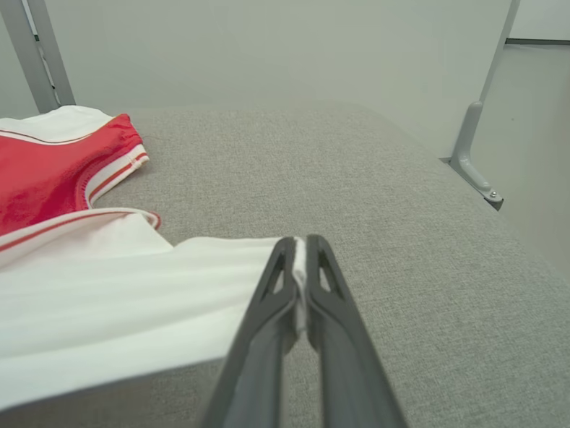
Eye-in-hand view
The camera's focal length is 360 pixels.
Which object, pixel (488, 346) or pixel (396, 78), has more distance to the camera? Pixel (396, 78).
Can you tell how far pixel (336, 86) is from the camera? 83.4 cm.
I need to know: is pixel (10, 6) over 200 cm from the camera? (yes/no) No.
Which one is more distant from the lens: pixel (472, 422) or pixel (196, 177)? Pixel (196, 177).
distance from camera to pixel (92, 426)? 16.5 cm.
